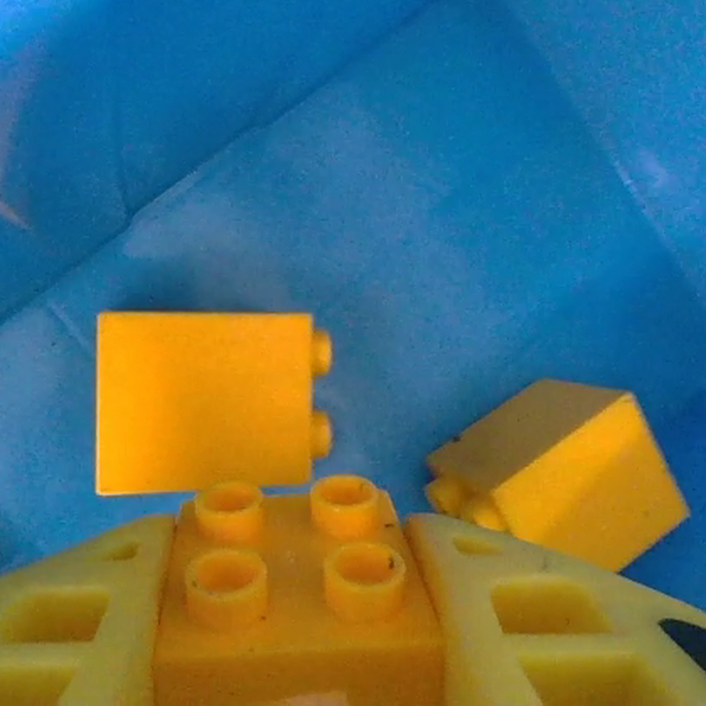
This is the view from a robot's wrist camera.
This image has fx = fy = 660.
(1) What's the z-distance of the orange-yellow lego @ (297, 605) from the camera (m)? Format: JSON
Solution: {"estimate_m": 0.072}
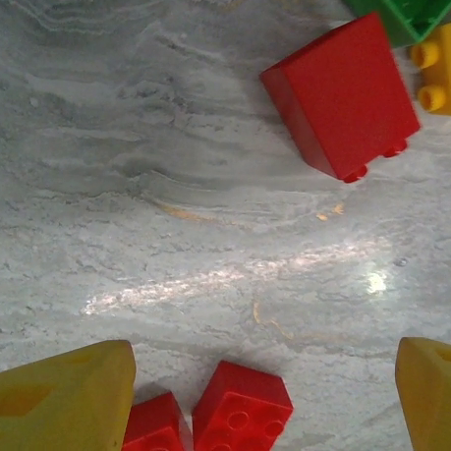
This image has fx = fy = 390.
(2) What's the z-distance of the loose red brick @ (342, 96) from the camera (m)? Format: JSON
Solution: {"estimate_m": 0.113}
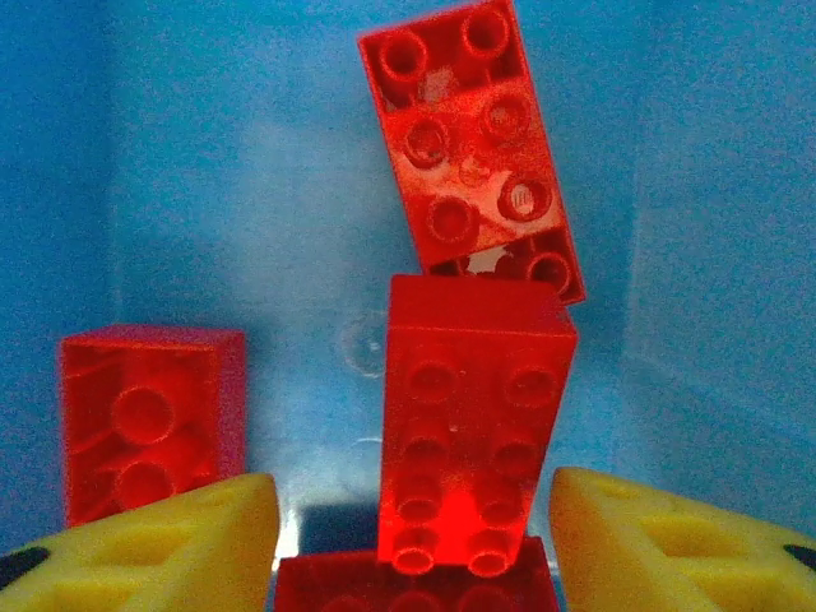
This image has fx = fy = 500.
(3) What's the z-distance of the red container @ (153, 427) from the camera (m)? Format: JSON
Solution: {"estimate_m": 0.104}
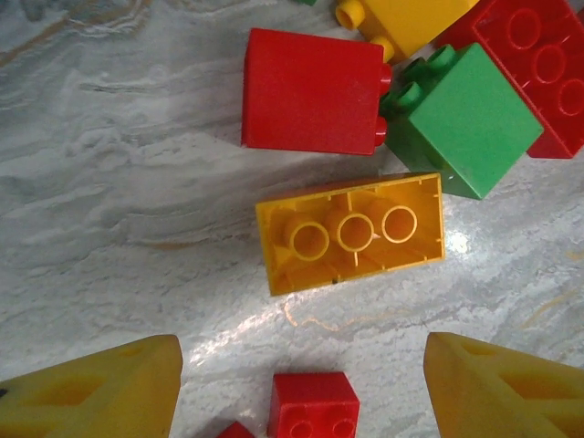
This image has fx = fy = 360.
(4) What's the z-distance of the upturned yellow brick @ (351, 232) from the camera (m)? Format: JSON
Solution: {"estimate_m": 0.125}
